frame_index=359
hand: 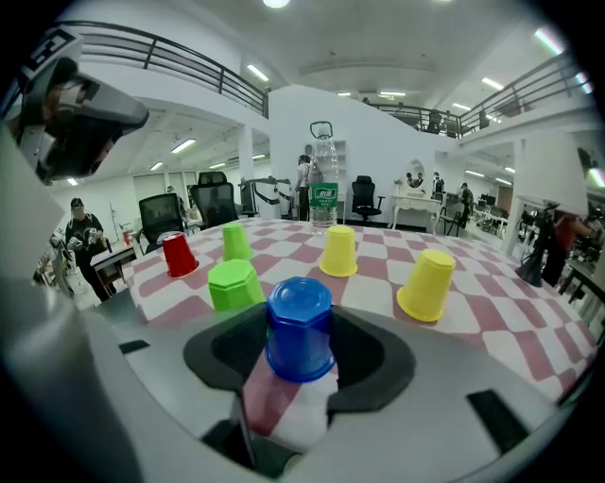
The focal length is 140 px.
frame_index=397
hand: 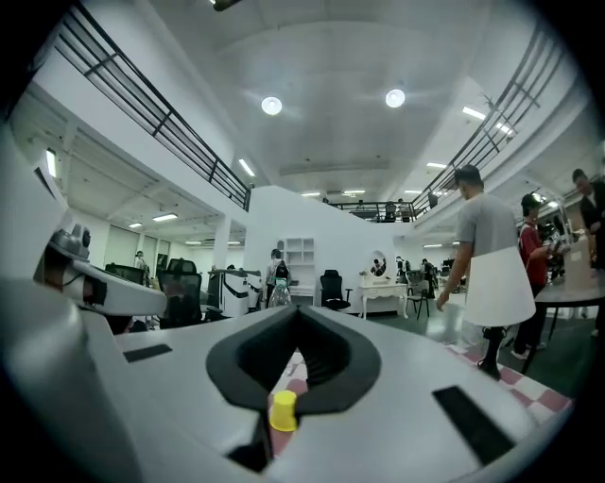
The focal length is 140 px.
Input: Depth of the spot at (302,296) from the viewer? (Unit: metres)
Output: 3.26
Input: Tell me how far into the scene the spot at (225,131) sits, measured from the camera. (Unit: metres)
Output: 3.30
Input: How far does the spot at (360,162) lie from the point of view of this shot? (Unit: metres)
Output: 5.71
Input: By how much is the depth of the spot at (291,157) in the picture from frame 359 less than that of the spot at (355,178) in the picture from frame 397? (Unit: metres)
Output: 3.58
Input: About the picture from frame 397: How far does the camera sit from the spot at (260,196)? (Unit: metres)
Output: 4.17
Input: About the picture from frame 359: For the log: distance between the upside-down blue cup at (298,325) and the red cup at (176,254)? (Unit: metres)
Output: 0.29
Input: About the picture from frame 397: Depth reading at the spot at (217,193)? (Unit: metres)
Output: 2.84
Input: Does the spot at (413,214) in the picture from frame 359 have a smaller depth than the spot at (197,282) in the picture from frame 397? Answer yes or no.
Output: No
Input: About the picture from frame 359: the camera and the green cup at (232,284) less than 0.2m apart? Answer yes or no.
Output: Yes
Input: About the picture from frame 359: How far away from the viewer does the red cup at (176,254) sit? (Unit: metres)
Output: 0.23
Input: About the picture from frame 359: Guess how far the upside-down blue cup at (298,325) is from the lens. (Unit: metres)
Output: 0.07
